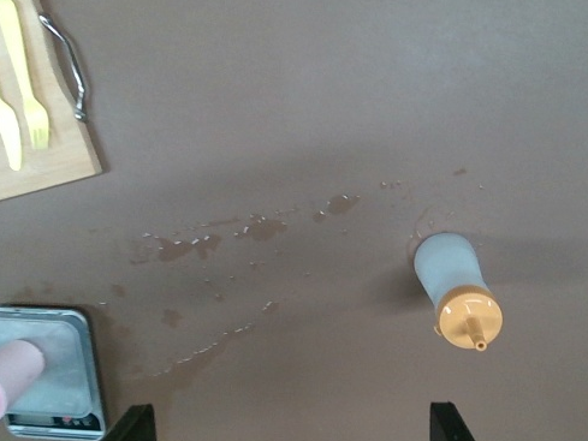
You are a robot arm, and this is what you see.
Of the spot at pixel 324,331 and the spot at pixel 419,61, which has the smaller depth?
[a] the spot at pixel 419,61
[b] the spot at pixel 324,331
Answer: a
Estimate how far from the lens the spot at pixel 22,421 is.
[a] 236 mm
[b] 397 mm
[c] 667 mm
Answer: c
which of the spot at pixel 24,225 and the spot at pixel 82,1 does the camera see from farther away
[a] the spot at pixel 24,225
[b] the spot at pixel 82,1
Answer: a
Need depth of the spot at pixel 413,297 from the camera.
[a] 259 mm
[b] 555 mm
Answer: b
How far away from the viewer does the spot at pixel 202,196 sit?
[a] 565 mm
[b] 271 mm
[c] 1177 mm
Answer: a
